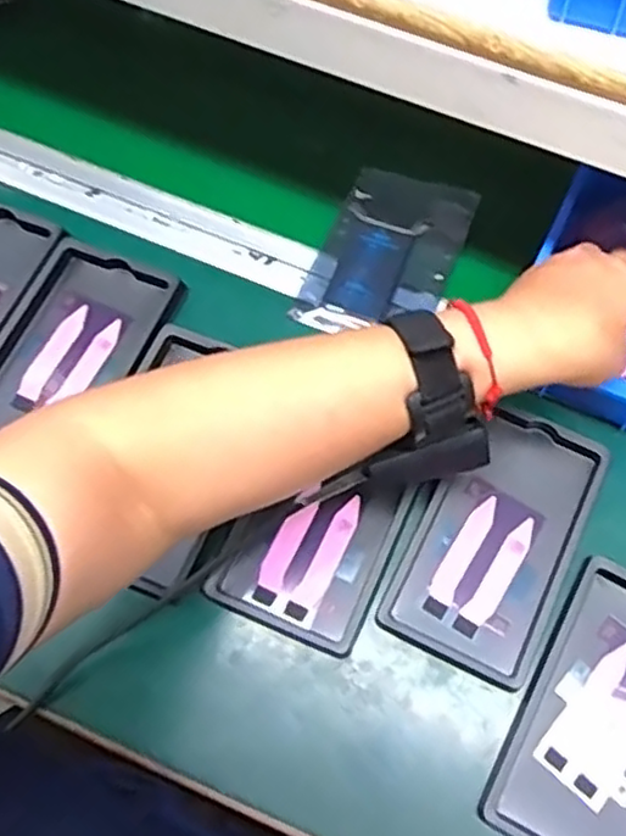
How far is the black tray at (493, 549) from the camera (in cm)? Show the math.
Endpoints: (556, 425), (448, 659)
True size: about 16.0 cm
Apparent size = sqrt((556 - 448)^2 + (659 - 425)^2) = 258 px
Focal length: about 780 px
Depth = focal length * true size / apparent size = 780 * 16.0 / 258 = 48.4 cm
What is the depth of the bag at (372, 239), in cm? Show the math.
Endpoints: (398, 174), (333, 331)
True size: about 12.3 cm
Apparent size = sqrt((398 - 333)^2 + (331 - 174)^2) = 170 px
Depth = focal length * true size / apparent size = 780 * 12.3 / 170 = 56.4 cm
